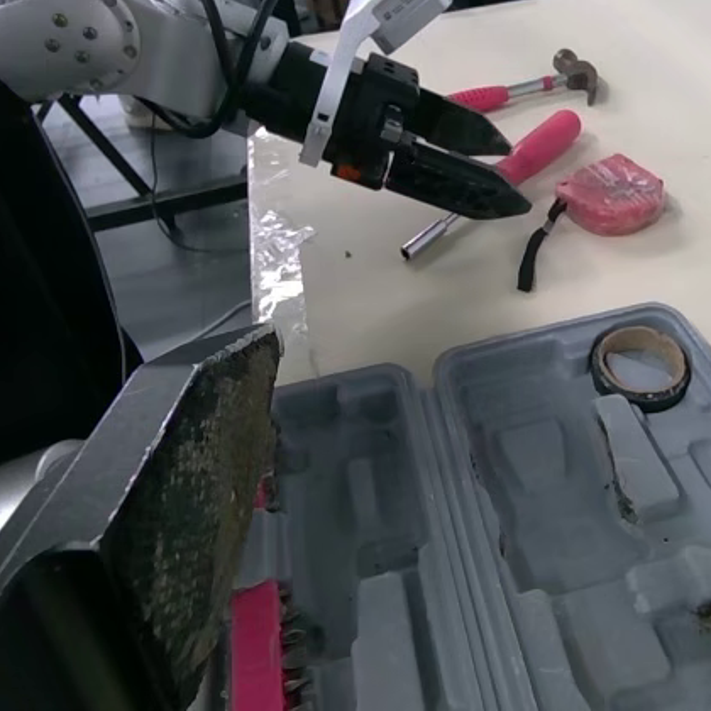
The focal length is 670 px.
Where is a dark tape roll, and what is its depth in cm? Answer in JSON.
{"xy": [620, 339], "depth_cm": 30.6}
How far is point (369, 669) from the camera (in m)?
0.21
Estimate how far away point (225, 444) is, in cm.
7.6
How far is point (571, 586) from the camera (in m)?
0.23
